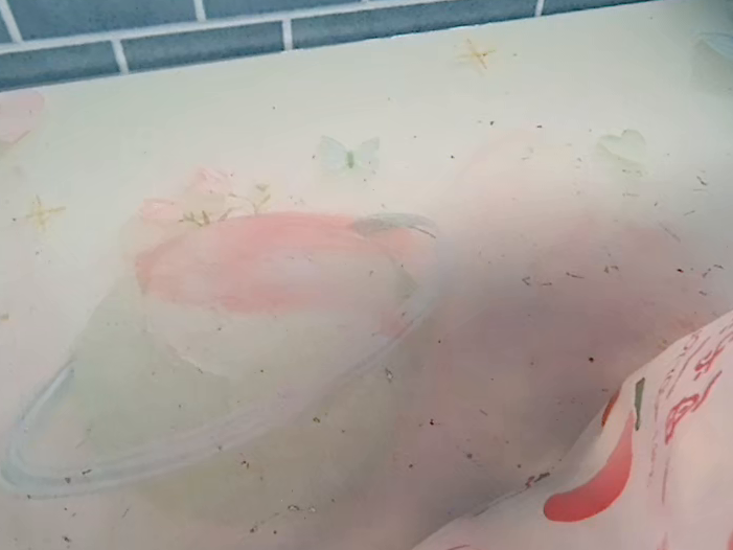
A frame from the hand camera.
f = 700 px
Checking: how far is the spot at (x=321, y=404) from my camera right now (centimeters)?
37.7
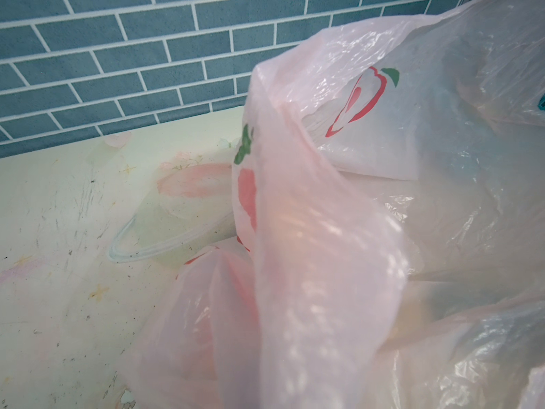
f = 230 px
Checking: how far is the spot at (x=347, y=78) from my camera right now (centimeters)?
14.4
